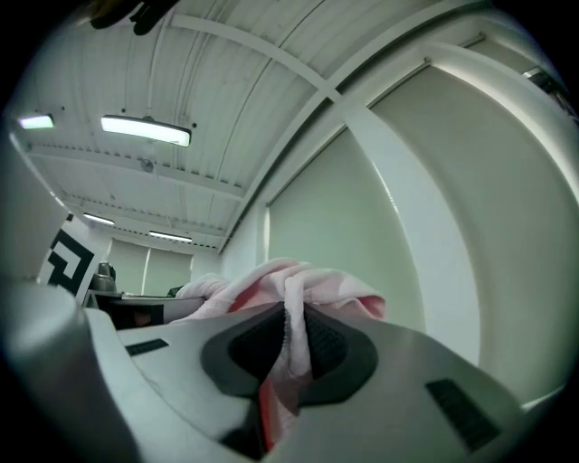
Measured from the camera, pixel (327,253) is 1.02 meters away.
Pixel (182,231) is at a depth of 3.57 meters.
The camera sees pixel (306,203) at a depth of 1.38 meters.
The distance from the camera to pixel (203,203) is 2.59 meters.
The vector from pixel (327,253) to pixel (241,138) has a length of 1.71 meters.
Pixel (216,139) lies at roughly 1.43 meters from the camera.
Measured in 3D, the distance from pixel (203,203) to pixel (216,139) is 1.57 meters.
